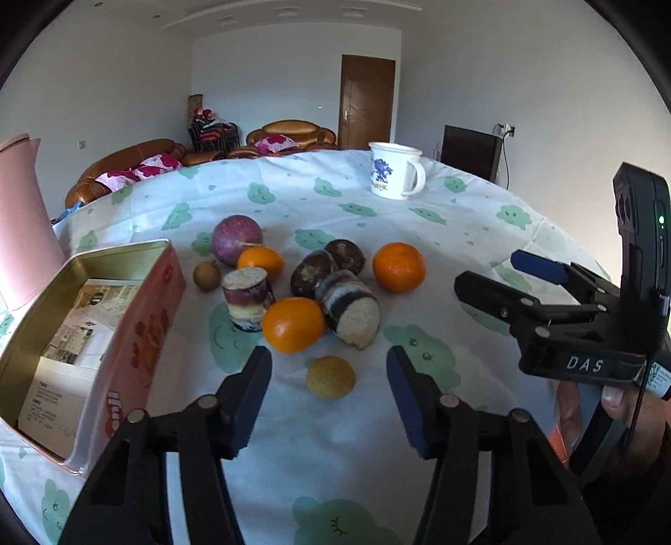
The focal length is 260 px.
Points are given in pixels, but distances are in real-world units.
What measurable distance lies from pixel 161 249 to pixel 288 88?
14.323 feet

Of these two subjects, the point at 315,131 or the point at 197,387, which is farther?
the point at 315,131

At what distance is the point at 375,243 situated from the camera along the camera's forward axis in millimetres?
292

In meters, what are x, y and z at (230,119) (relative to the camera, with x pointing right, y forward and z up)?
(-1.637, 3.409, 2.817)

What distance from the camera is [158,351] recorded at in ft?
0.506

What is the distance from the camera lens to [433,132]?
91.43 inches

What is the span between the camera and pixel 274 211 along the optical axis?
36.5cm

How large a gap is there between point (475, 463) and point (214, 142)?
4.246 m

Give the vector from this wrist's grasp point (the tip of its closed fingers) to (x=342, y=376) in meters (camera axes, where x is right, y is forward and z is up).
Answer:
(0.008, 0.004, -0.014)

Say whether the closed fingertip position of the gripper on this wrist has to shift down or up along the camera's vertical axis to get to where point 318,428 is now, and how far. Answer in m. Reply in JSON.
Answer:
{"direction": "down", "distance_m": 0.042}

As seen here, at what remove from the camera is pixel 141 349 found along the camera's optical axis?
132 millimetres

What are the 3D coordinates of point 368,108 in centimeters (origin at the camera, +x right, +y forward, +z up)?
(65.2, 344.6, 294.2)

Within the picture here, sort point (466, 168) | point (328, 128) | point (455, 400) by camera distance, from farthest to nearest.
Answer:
point (328, 128) → point (466, 168) → point (455, 400)

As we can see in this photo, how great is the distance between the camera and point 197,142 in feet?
10.360

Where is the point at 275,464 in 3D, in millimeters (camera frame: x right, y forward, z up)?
(-27, 106, -91)

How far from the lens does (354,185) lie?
48.0 cm

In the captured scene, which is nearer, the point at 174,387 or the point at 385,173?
the point at 174,387

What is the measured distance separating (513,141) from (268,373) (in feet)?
5.810

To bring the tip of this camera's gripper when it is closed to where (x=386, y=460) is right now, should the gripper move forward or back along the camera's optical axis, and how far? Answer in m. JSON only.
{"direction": "back", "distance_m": 0.021}

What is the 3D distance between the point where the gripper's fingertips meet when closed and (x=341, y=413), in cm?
3.8

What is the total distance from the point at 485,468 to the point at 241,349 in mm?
176

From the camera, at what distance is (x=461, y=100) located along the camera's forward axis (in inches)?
63.23

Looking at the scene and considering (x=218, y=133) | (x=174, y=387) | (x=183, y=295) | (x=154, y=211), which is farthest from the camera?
(x=218, y=133)

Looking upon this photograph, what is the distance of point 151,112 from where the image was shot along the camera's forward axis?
2.255 metres

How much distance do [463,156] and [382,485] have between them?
1.945m

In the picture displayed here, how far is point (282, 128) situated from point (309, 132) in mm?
417

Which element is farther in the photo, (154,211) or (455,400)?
(154,211)
